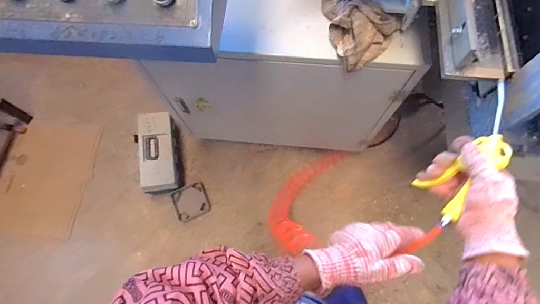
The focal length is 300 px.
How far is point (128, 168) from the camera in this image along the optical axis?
1.41 m

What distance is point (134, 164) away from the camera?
140.8 centimetres

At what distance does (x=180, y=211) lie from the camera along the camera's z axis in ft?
4.34

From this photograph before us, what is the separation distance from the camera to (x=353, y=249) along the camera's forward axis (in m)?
0.38

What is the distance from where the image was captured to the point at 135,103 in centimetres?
144.1

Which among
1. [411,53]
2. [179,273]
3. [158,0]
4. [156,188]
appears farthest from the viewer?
[156,188]

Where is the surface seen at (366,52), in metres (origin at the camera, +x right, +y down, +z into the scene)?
(0.230, -0.236, 0.705)

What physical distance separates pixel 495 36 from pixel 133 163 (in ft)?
4.59

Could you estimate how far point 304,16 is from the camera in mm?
777

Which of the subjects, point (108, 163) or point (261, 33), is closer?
point (261, 33)

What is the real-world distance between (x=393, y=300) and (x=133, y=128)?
1.38 meters

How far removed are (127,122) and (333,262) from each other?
4.444 ft

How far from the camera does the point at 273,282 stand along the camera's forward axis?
35.6cm

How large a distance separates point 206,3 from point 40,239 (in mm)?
1463

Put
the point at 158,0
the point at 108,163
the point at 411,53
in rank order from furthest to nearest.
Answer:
the point at 108,163 > the point at 411,53 > the point at 158,0

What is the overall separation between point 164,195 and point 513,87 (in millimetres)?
1249

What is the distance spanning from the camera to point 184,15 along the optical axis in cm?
39.4

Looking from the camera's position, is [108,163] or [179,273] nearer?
[179,273]

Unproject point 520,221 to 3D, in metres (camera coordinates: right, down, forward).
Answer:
(1.091, 0.302, 1.291)

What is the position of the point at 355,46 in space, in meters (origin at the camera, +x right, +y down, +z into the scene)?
(0.200, -0.246, 0.693)

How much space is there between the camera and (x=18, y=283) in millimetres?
1383

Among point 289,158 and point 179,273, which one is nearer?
point 179,273

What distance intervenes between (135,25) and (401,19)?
24.45 inches
